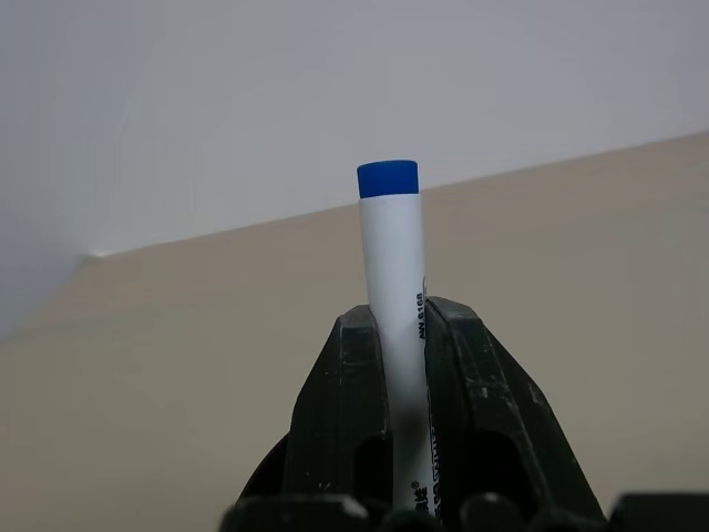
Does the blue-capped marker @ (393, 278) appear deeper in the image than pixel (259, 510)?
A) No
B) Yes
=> B
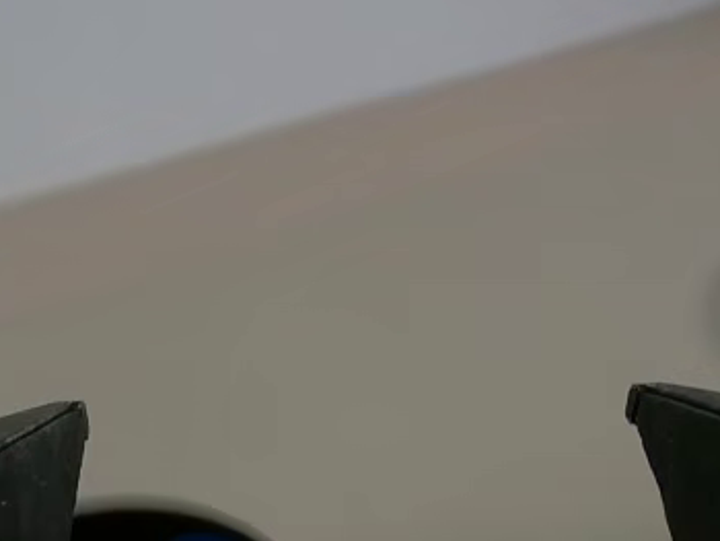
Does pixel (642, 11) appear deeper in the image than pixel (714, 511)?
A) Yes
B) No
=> A
